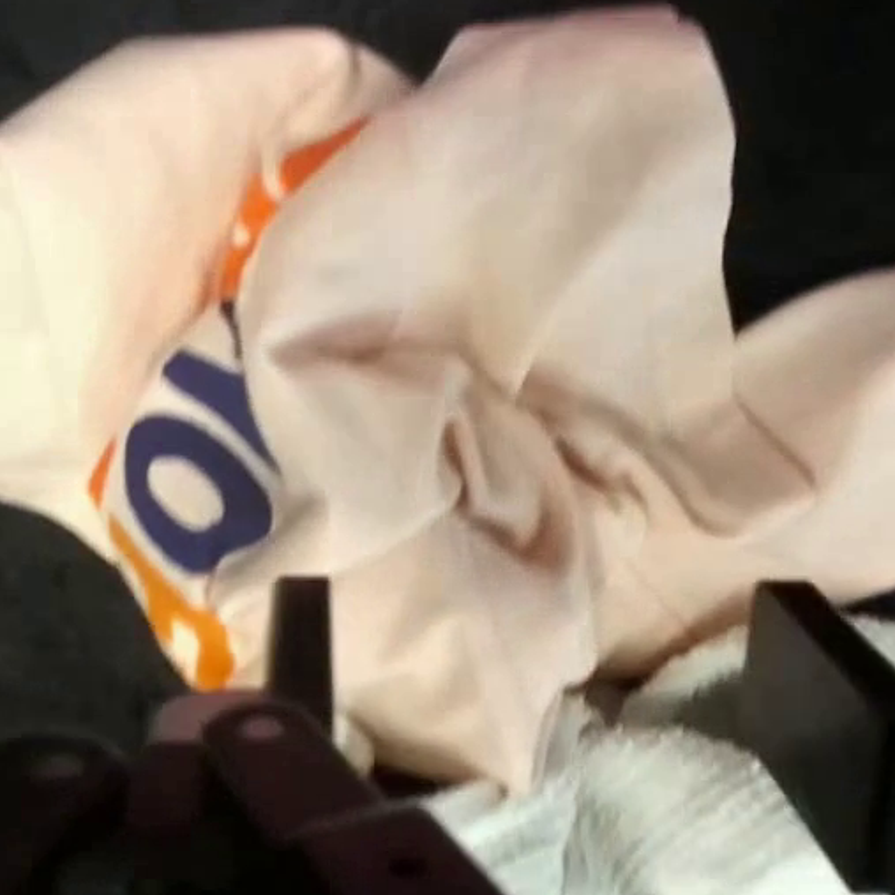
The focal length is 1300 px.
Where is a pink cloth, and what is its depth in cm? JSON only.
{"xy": [308, 348], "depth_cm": 25.5}
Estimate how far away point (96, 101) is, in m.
0.278
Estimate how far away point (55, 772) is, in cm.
11.4
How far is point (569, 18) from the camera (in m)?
0.278
